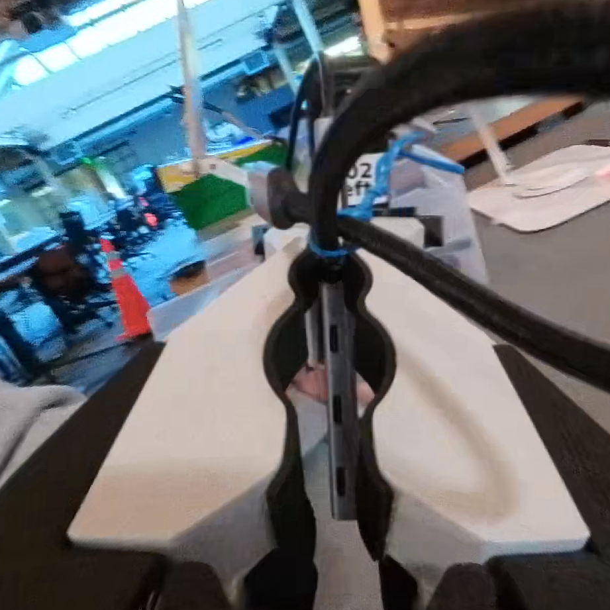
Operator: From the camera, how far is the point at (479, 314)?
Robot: 7.6 cm.
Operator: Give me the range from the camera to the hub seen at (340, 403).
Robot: 13.7 cm.
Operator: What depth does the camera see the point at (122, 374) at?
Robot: 9.2 cm.
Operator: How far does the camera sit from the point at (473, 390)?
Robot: 8.5 cm.
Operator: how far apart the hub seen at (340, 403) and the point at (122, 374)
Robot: 6.2 cm.
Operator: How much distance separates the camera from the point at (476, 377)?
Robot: 8.7 cm.
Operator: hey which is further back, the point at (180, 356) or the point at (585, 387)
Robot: The point at (585, 387).
